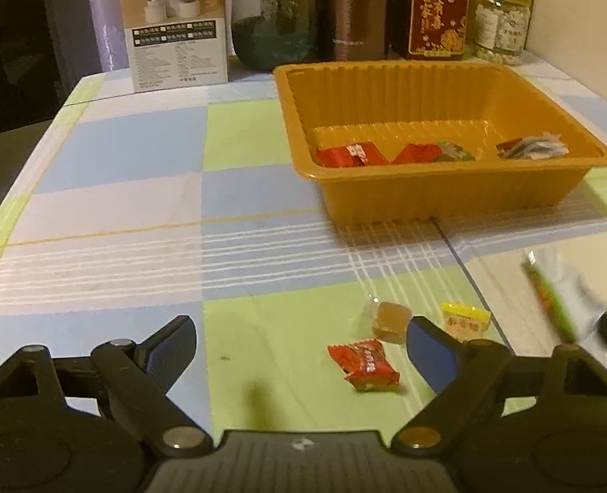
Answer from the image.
* **true distance the surface at (371, 360) to the surface at (499, 9) (millimetres):** 633
* **Distance (the surface at (306, 90), the surface at (540, 215)) (millimetres):** 255
* **the surface at (306, 90)/the surface at (307, 17) farther from lens:** surface at (307, 17)
